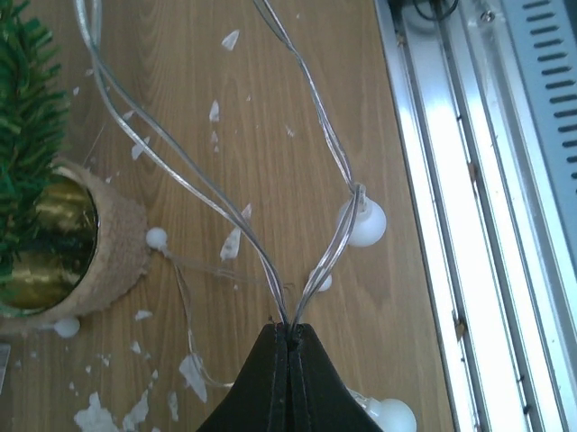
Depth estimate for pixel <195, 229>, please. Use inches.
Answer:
10.8
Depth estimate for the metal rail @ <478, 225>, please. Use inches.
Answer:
9.5
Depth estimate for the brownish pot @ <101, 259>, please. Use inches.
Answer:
8.3
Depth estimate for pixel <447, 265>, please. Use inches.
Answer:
9.5
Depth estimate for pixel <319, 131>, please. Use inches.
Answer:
10.7
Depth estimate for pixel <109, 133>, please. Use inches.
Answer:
12.0
